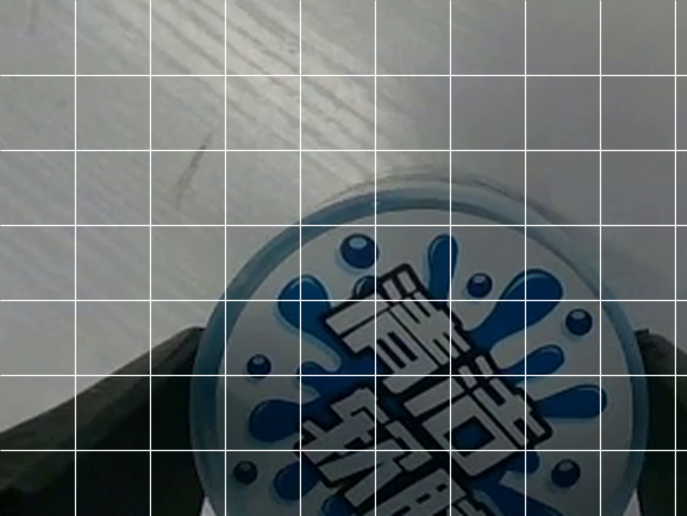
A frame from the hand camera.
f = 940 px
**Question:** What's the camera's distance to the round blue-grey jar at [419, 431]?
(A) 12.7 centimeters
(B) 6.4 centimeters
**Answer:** A

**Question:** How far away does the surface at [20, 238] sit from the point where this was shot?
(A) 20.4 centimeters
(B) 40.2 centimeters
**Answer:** A

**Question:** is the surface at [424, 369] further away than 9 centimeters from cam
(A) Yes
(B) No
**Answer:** A

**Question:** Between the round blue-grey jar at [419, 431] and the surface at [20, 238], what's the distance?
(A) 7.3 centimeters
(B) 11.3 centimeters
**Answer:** B

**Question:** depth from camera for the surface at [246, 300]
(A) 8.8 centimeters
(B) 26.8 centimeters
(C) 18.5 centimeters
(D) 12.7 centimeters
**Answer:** D

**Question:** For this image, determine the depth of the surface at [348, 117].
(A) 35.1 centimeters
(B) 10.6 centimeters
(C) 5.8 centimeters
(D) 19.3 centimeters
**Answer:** D

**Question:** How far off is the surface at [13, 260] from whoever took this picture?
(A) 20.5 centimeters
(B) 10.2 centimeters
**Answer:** A

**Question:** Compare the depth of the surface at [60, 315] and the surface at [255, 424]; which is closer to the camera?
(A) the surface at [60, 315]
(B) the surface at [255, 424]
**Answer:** B

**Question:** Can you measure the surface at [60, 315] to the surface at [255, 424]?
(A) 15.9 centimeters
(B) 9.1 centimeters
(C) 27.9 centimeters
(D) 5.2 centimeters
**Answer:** B

